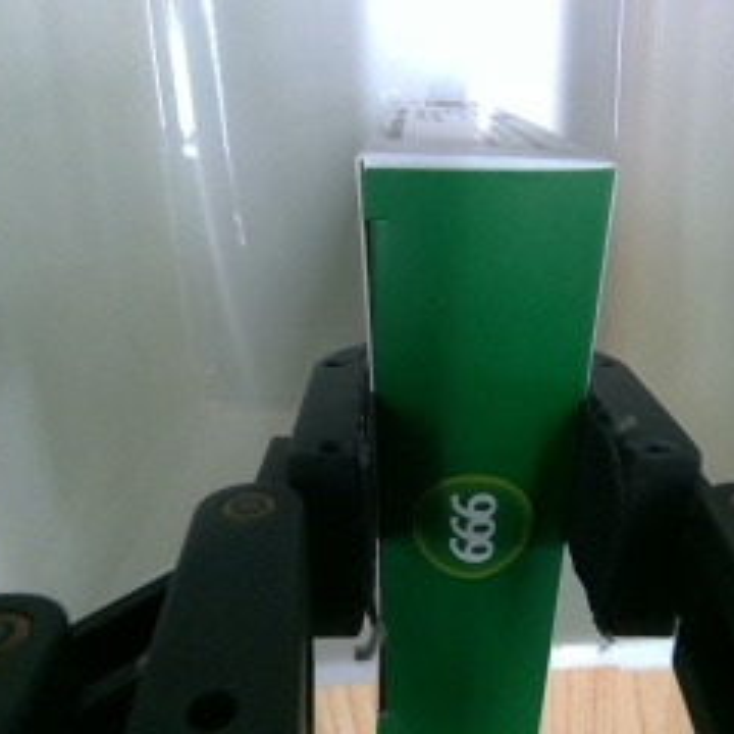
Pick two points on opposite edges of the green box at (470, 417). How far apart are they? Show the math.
True size ≈ 2.7 cm
Edge pixels: (377, 417), (579, 417)
Size in pixels = 579 - 377 = 202 px
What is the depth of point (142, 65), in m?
0.207
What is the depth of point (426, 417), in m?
0.088
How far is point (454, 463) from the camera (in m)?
0.090
